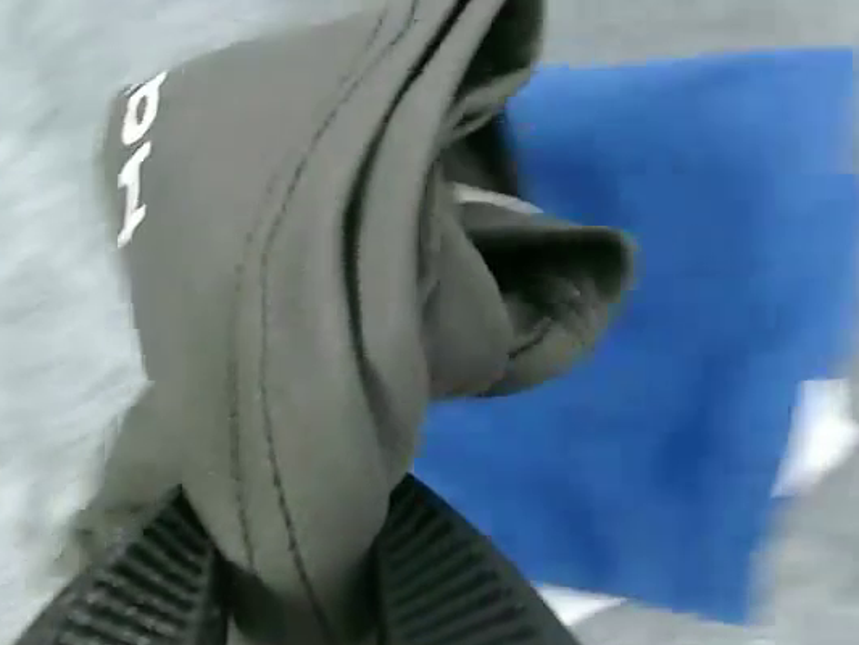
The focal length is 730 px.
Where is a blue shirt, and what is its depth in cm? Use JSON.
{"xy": [655, 363], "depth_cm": 26.3}
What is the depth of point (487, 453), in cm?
27.5
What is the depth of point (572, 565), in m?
0.27
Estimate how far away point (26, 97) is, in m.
0.29
